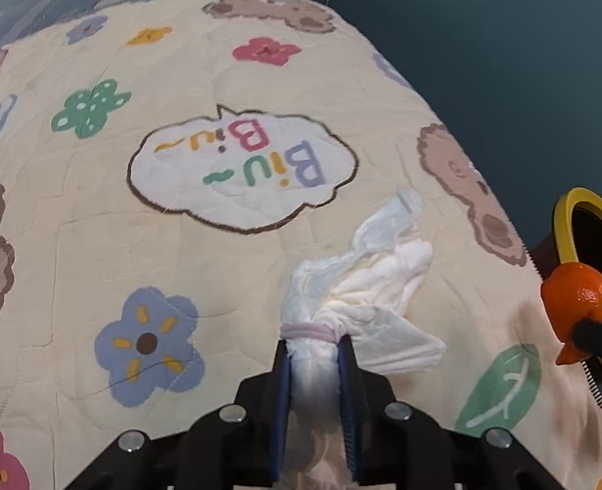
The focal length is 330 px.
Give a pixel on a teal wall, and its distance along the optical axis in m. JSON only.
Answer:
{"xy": [500, 63], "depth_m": 0.593}

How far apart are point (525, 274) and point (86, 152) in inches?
16.73

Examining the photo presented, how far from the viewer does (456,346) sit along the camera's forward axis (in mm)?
206

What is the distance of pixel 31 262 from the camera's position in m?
0.200

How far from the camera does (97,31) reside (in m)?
0.370

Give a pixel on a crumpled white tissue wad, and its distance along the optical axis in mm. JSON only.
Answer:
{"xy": [366, 285], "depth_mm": 117}

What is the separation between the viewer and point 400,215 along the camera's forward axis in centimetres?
14.1

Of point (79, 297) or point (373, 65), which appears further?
point (373, 65)

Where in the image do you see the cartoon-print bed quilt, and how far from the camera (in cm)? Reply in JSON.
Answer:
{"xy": [59, 247], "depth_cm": 21.1}

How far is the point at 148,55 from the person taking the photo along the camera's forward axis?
0.342m

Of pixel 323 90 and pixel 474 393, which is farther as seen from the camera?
pixel 323 90

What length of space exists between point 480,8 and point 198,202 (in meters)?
0.846

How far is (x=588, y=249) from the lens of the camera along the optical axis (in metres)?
0.365

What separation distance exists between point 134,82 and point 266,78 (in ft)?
0.504

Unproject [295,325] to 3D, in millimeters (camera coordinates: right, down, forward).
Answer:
(-2, 28, 112)

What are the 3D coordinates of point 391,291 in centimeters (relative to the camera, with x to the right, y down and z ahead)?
(3.4, 1.7, 12.0)

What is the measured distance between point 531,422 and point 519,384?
0.108 feet

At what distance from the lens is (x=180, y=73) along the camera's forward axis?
0.329m

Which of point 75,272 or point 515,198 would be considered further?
point 515,198

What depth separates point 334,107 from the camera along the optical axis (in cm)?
32.7
